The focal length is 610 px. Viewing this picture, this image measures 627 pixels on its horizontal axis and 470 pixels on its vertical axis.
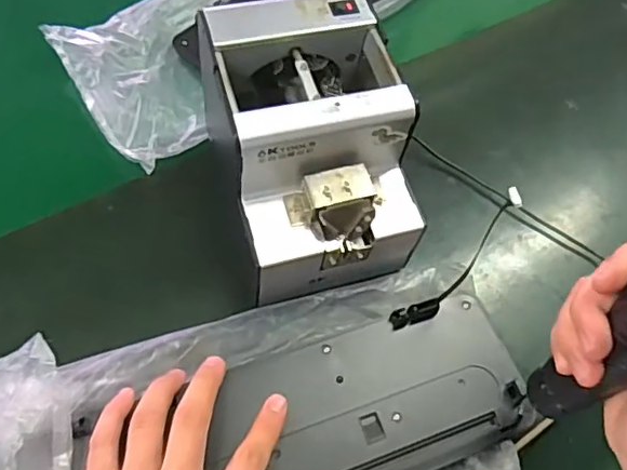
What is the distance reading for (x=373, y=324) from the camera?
467 millimetres

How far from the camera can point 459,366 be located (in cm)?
45.7

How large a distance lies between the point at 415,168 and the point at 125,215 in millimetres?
257

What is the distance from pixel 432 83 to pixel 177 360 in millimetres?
355

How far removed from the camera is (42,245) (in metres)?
0.469

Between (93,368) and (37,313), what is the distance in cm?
7.0

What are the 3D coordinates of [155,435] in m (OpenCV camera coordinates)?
(-0.097, 0.122, 0.388)

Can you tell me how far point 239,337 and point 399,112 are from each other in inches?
7.92

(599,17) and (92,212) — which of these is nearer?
(92,212)

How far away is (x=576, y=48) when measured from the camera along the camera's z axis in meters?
0.638

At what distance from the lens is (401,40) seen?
1054mm

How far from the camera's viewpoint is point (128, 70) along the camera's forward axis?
1.822 ft

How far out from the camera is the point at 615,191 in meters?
0.570

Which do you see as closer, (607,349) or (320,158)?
(607,349)

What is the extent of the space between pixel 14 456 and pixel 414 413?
0.253 m

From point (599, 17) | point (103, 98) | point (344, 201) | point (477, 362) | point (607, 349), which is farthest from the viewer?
point (599, 17)

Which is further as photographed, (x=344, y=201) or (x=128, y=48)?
(x=128, y=48)

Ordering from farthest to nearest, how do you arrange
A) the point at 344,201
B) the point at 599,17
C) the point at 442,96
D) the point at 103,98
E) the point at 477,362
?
1. the point at 599,17
2. the point at 442,96
3. the point at 103,98
4. the point at 477,362
5. the point at 344,201

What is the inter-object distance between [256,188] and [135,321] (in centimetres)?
16.4

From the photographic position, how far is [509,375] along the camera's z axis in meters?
0.452

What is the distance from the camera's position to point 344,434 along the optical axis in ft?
1.412

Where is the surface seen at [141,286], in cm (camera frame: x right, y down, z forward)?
(-14.1, 4.1, 50.9)

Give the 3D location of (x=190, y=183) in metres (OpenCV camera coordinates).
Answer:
(-0.107, -0.047, 0.533)
